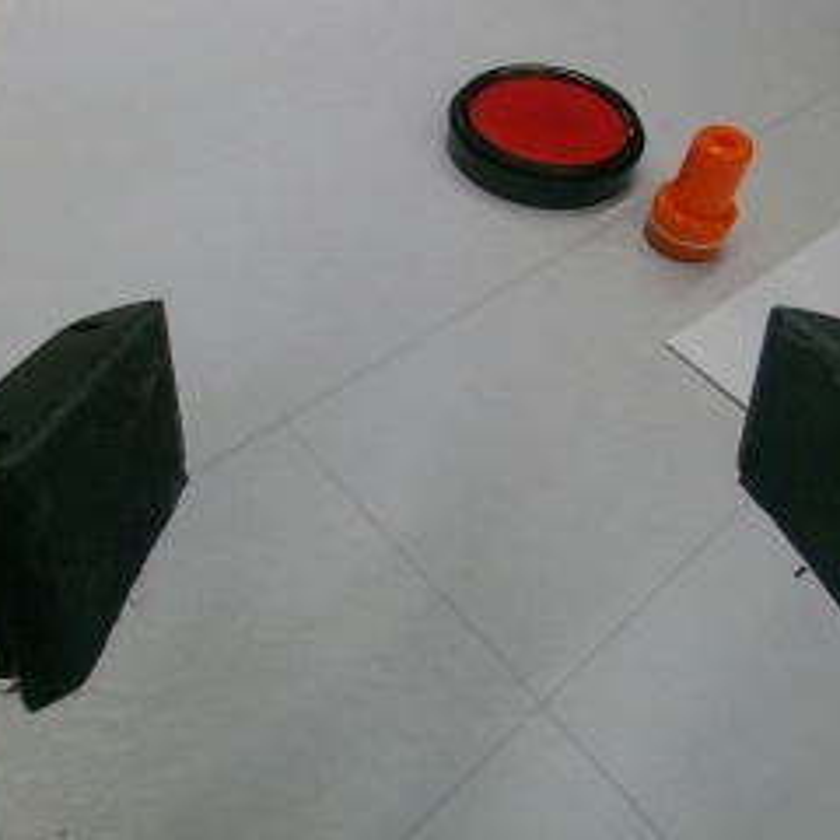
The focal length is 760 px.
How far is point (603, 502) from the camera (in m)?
0.184
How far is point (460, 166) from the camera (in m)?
0.257
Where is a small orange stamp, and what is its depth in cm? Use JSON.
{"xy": [698, 194], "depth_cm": 22.6}
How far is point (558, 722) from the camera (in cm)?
15.2
